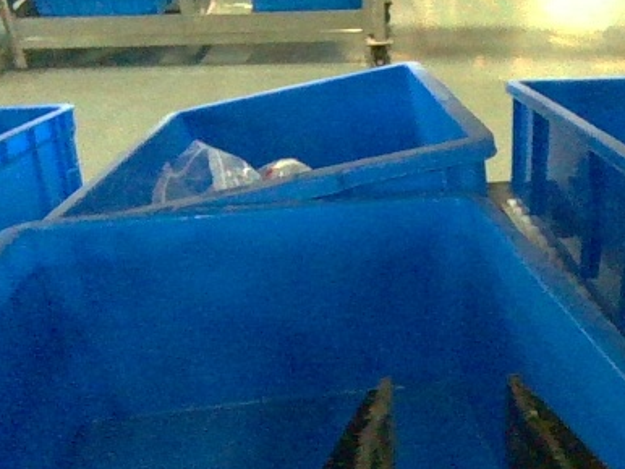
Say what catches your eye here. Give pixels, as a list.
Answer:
- tilted blue bin (345, 133)
- clear plastic bag (206, 172)

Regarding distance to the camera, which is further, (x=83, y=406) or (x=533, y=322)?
(x=83, y=406)

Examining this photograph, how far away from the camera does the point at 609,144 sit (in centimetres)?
54.9

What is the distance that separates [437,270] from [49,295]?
0.265 m

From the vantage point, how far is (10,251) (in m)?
0.420

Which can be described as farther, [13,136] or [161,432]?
[13,136]

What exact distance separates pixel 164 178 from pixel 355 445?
0.684m

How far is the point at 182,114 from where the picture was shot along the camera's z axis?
91.2cm

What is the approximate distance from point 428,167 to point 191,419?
25.4cm

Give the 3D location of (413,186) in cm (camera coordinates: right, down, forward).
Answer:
(7.6, -3.6, 48.7)

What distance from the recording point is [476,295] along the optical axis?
42.9cm

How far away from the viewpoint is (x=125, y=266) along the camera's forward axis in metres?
0.460

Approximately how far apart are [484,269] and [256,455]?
0.200 metres

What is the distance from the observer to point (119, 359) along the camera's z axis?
48.4 cm

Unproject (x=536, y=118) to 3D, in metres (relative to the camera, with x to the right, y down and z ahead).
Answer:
(0.268, -0.139, 0.767)

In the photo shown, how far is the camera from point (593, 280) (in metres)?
0.632

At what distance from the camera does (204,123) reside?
909 millimetres

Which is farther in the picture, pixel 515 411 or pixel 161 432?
pixel 161 432
